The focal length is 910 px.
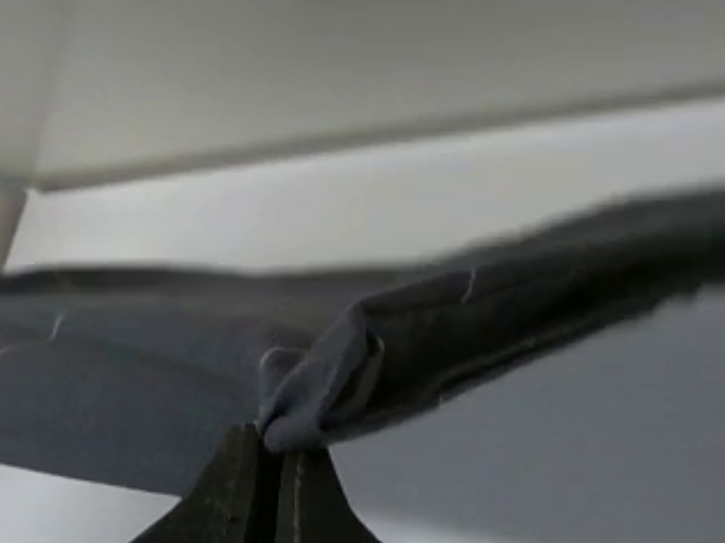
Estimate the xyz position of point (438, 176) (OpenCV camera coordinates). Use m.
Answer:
(0.051, -0.065, 0.630)

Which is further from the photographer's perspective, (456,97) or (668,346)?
(456,97)

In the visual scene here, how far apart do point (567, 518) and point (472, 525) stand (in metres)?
0.056

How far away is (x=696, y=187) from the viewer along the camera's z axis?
20.17 inches

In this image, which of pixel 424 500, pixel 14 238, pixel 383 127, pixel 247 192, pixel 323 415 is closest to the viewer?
pixel 323 415

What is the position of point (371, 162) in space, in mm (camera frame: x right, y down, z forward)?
(6, -80, 674)

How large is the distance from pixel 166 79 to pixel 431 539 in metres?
0.371

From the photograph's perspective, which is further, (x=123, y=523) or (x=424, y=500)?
(x=123, y=523)

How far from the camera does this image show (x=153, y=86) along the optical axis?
67.0cm

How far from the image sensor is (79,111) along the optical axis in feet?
2.429

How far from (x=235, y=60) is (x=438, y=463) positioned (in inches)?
11.56

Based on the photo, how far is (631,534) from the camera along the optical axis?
1.484 feet

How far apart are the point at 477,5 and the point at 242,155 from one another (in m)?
0.310

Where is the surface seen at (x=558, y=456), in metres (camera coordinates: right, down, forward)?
(0.105, 0.101, 0.490)

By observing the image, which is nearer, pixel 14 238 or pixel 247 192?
pixel 247 192

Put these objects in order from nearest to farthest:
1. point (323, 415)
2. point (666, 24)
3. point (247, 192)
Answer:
point (323, 415)
point (666, 24)
point (247, 192)

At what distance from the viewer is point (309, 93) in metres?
0.630

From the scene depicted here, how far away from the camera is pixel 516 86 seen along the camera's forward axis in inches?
22.45

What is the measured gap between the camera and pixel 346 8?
0.524 meters

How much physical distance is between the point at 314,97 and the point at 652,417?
12.42 inches

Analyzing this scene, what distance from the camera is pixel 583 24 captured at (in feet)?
1.627

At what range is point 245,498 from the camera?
107 mm

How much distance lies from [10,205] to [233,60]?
491 millimetres
